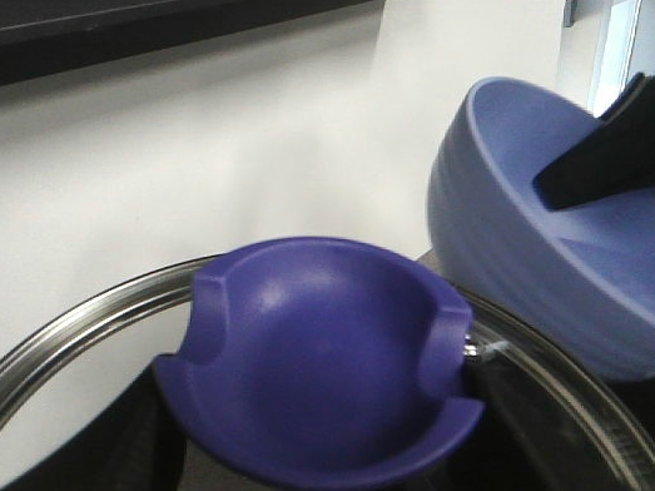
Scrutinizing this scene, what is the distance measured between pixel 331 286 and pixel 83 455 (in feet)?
0.206

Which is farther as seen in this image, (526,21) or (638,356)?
(526,21)

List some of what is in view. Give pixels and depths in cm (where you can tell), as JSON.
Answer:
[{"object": "dark blue knob handle", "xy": [323, 377], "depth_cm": 11.7}, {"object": "lighter blue bowl", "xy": [572, 277], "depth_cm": 22.2}, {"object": "glass lid", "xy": [24, 377]}]

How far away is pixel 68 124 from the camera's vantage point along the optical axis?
33.4 centimetres

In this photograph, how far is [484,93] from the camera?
30.0 cm

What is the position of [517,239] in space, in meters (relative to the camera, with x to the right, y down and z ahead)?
(0.071, -0.002, 0.232)

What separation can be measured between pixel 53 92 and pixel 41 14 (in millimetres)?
83

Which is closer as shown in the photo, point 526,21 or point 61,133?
point 61,133

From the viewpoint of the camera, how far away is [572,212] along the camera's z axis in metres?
0.333

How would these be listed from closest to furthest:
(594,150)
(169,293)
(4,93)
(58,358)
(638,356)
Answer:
1. (58,358)
2. (169,293)
3. (638,356)
4. (4,93)
5. (594,150)

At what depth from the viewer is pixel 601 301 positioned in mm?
221

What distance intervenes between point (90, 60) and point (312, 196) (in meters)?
0.266

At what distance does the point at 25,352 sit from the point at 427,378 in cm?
11.3

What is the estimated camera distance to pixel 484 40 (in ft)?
2.156

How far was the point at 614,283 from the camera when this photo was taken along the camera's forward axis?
1.030ft

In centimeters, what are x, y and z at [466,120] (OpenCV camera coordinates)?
(5.8, -5.2, 25.5)

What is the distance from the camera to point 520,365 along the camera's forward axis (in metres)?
0.174

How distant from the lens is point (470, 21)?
0.623m
